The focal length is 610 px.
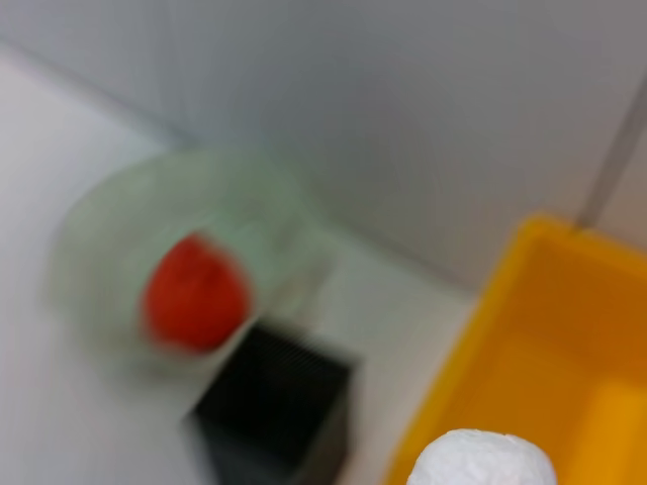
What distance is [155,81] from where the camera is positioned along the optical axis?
0.57 meters

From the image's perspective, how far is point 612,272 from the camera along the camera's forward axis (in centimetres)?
42.4

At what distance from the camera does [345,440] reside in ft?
1.38

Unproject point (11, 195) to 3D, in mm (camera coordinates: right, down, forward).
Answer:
(-318, -48, 616)

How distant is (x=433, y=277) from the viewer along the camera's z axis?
0.53m

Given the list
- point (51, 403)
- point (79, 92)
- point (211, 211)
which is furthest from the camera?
point (79, 92)

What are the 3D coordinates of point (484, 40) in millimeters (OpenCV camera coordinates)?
(92, -121, 368)

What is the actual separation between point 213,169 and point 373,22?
229 mm

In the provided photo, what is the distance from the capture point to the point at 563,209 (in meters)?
0.41

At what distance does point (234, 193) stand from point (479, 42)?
264 millimetres

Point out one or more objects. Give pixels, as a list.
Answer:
- ball (485, 459)

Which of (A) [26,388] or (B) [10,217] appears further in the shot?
(B) [10,217]

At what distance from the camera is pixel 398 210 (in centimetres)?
49.9

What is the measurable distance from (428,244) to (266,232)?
14.0 cm

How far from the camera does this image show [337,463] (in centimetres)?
42.3

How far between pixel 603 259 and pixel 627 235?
23mm

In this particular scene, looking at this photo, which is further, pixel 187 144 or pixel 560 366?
pixel 187 144

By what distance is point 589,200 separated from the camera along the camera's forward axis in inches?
16.06
